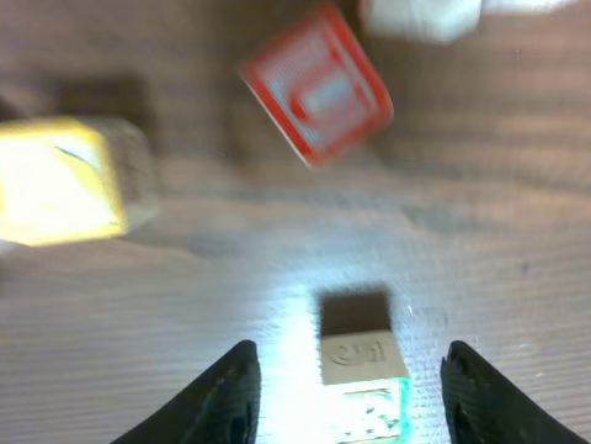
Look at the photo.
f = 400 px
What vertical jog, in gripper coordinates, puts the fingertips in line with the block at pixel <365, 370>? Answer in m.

Down 0.034 meters.

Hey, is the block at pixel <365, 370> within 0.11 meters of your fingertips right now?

Yes.

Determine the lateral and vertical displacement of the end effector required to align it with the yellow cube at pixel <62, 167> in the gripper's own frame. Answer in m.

Left 0.075 meters and up 0.039 meters.

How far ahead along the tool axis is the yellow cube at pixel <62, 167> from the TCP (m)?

About 0.029 meters.

